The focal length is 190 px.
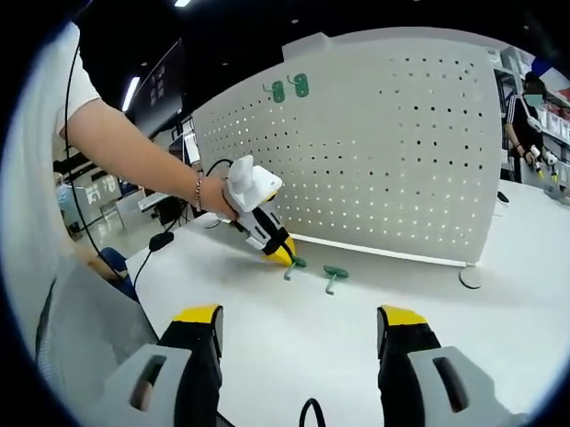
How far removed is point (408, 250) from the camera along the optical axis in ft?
0.954

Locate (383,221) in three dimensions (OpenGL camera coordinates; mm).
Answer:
(168, -14, -303)

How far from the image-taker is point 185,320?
0.275 ft

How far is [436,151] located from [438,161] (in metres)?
0.015

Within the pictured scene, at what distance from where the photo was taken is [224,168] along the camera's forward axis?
50.4 cm

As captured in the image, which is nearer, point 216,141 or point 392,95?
point 392,95

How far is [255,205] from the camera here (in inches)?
11.41

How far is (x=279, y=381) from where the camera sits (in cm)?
15.6

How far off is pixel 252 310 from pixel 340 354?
0.146 m

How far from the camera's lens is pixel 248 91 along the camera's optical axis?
1.155ft

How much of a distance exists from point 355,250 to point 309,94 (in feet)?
0.992

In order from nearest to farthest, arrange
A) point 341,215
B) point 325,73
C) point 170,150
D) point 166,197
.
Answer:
point 325,73, point 341,215, point 166,197, point 170,150

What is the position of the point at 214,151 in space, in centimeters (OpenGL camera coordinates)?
(-19.8, 17.5, -50.2)

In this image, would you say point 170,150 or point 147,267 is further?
point 170,150

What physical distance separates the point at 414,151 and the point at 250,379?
36.9 centimetres

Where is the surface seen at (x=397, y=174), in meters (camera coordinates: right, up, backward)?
(0.171, 0.060, -0.257)

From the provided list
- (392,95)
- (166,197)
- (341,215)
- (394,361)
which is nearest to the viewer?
(394,361)

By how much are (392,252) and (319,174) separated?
0.648 feet

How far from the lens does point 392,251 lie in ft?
1.023

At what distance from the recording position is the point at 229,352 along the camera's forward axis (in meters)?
0.199

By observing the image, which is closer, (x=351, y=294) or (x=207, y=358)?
(x=207, y=358)

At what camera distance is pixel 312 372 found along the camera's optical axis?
0.529 ft

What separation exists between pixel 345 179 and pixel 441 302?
256 mm
